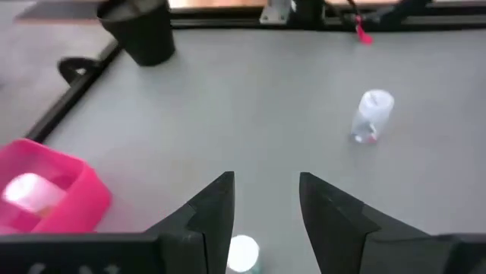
distance from fingertips to the white-capped medicine bottle at (243, 255) (centimeters)?
Roughly 9.6 centimetres.
